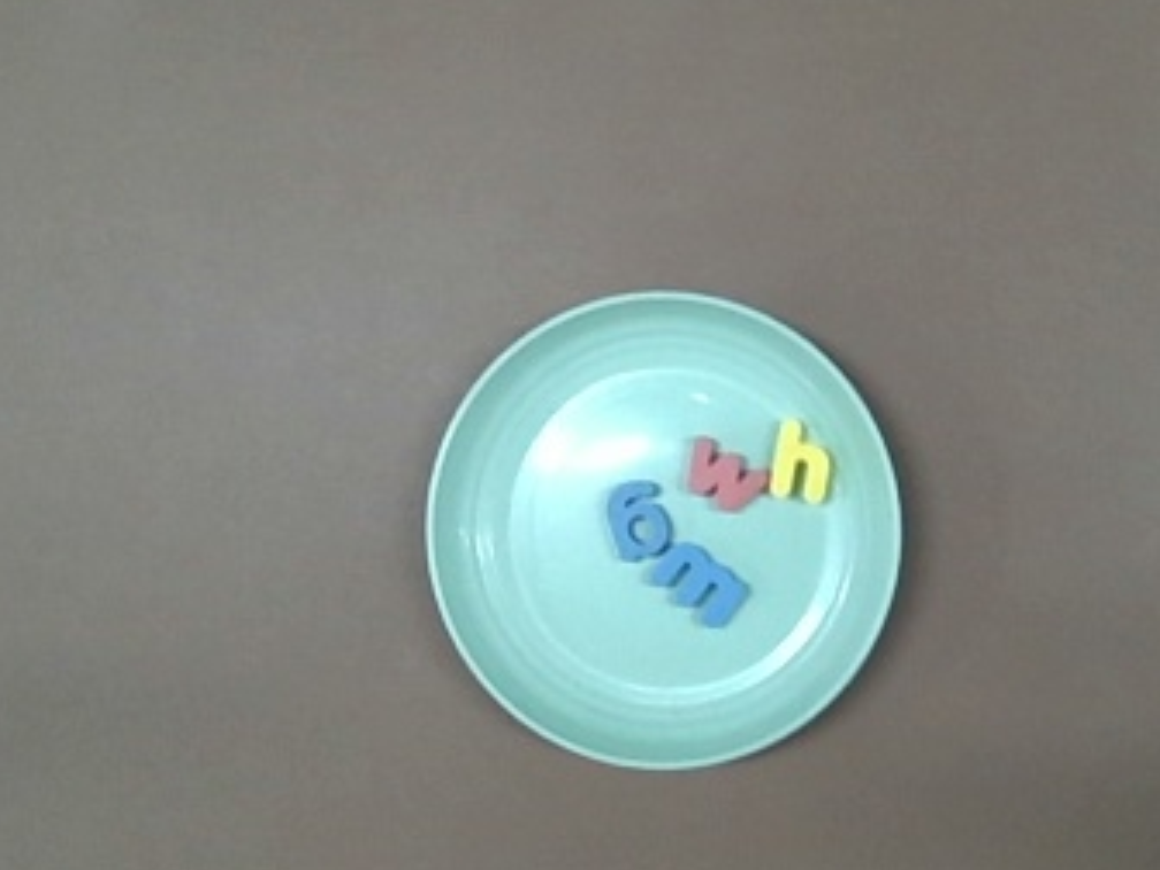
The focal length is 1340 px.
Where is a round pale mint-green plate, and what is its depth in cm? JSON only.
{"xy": [619, 671], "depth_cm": 58.2}
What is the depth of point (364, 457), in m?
0.60
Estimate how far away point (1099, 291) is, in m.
0.57
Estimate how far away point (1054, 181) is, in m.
0.57
